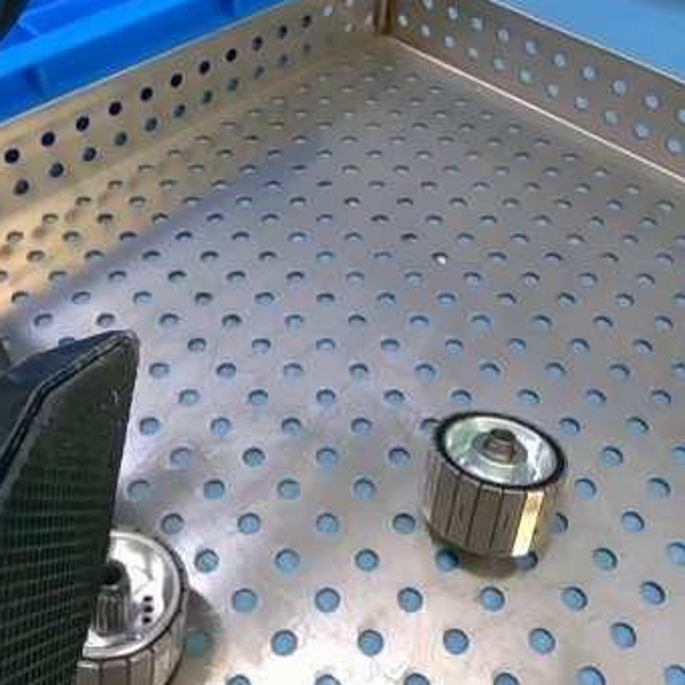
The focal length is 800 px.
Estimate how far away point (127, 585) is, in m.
0.179
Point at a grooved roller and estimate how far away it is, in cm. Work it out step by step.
Location: (496, 470)
Opposite edges: (428, 470), (557, 500)
Apparent span = sqrt((557 - 428)^2 + (500 - 470)^2) = 132 px
Actual span: about 3.3 cm
Depth = focal length * actual span / apparent span = 800 * 3.3 / 132 = 20.0 cm
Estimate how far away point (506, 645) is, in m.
0.195
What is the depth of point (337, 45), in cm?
38.3
